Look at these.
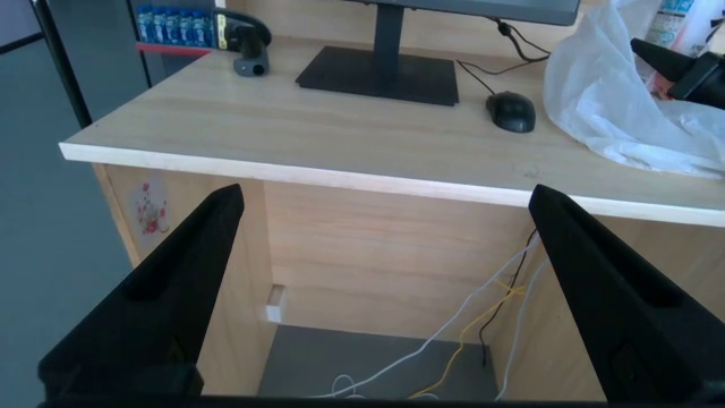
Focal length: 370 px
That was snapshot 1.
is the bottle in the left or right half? left
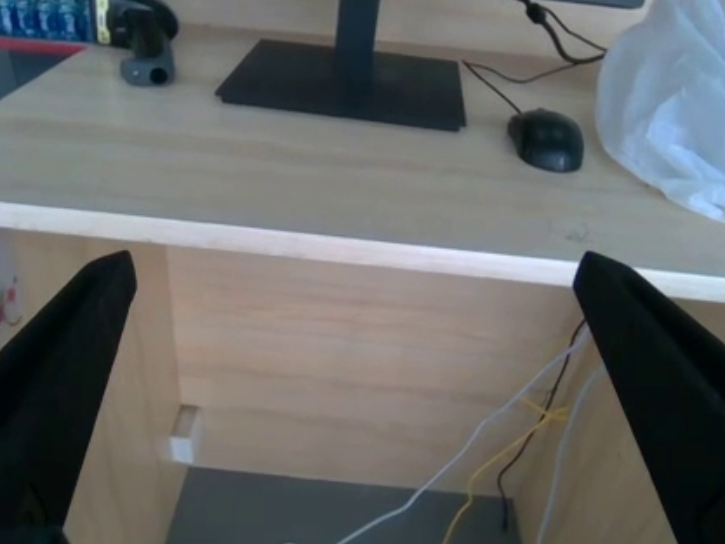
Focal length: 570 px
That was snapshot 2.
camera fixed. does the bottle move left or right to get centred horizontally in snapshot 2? right
